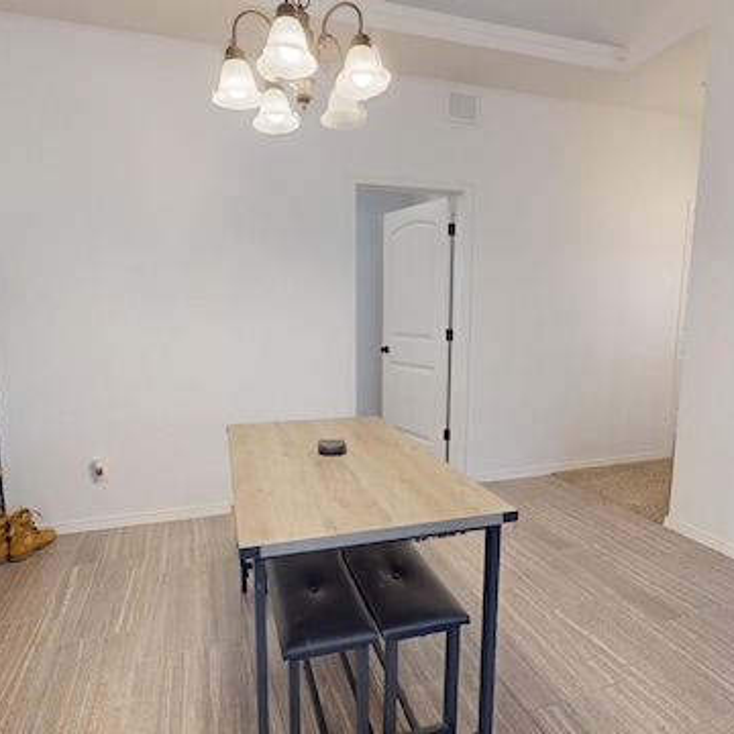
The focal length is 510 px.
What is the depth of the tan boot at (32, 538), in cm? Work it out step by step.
Edges: (23, 507), (23, 560)
True size ≈ 27.2 cm
Apparent size = 560 - 507 = 53 px
Distance = focal length * true size / apparent size = 510 * 27.2 / 53 = 261.7 cm
